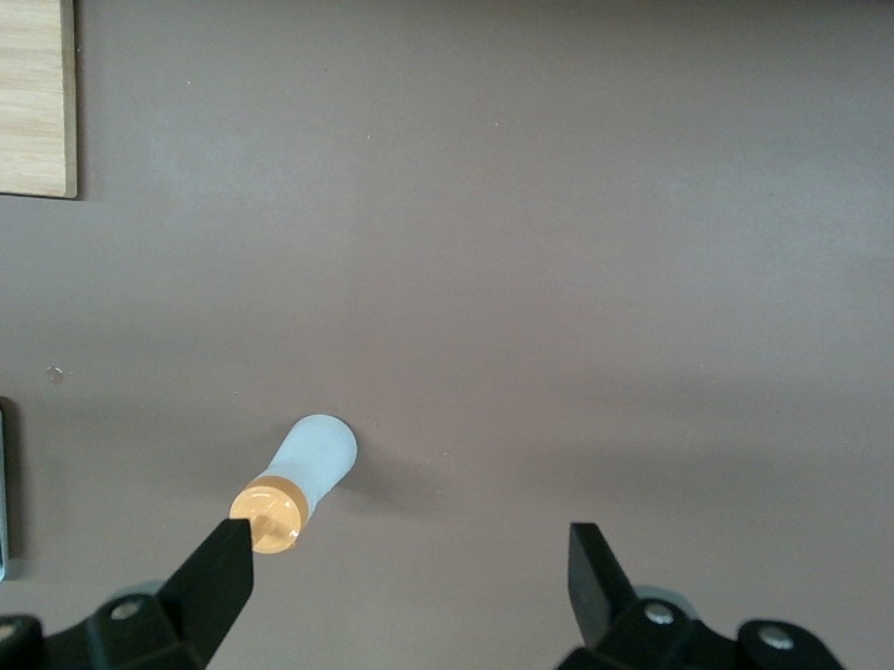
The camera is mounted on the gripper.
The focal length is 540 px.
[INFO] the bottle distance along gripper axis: 29 centimetres
